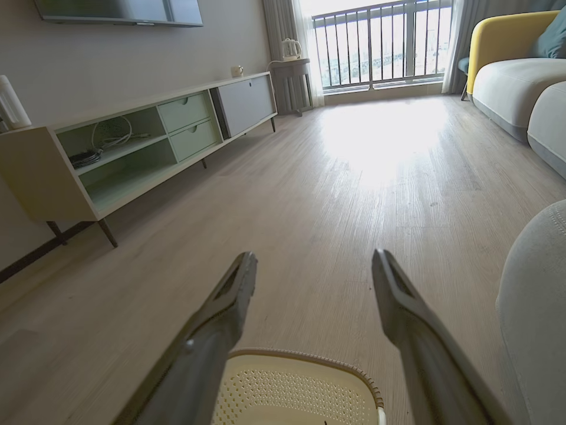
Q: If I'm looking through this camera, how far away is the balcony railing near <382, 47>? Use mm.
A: 3340
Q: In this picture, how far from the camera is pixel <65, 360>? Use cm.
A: 80.0
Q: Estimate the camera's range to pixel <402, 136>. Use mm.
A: 1938
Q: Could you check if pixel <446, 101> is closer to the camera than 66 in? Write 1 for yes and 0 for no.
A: 0
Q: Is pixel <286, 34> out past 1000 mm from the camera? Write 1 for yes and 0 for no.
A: 1
